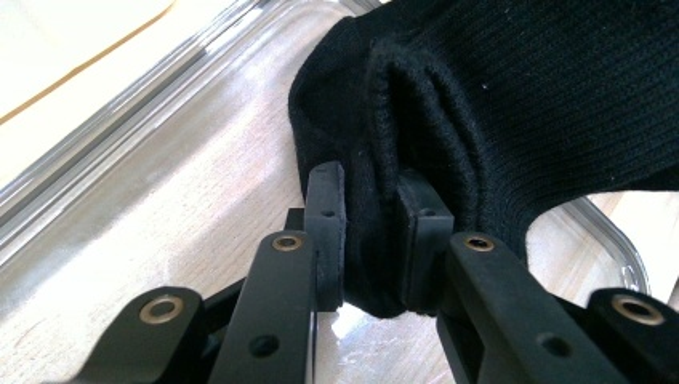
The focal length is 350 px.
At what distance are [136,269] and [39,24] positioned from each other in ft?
0.259

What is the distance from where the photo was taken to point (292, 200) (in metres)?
0.117

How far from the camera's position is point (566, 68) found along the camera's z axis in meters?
0.081

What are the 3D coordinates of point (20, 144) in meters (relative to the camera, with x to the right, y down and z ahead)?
(-0.090, -0.013, 0.098)

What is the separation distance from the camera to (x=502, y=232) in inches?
3.70

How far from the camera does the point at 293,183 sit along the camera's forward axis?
4.65 inches

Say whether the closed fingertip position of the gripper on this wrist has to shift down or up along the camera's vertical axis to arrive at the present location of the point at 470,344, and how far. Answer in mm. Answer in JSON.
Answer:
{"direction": "down", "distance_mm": 27}

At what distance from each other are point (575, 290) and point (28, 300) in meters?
0.189

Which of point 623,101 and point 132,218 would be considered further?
point 132,218

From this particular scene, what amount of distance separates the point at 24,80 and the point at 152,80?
0.033 m

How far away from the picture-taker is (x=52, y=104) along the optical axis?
102 millimetres

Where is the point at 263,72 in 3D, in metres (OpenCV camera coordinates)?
(-0.027, -0.042, 0.122)

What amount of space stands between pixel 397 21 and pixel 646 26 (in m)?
0.056

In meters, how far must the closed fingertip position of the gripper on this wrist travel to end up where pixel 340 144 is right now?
0.028

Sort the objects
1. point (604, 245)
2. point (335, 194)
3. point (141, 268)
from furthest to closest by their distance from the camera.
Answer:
point (604, 245) → point (141, 268) → point (335, 194)

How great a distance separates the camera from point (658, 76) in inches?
3.01

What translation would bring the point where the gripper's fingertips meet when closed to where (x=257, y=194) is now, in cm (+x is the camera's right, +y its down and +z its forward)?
(-3.7, -0.1, 0.3)

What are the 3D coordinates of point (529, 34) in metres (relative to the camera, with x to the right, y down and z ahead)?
(0.045, -0.037, 0.081)

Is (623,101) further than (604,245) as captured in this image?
No

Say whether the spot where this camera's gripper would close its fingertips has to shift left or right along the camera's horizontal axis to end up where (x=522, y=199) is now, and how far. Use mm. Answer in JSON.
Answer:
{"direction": "right", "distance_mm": 41}

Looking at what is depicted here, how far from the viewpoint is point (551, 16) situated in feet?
0.261

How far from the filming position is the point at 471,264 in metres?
0.063

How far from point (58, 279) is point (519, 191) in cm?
12.9

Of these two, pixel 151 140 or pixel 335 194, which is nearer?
pixel 335 194

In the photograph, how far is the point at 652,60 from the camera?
76 mm

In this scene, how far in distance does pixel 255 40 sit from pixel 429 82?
7.2 centimetres

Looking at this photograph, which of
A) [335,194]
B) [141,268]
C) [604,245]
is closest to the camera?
[335,194]
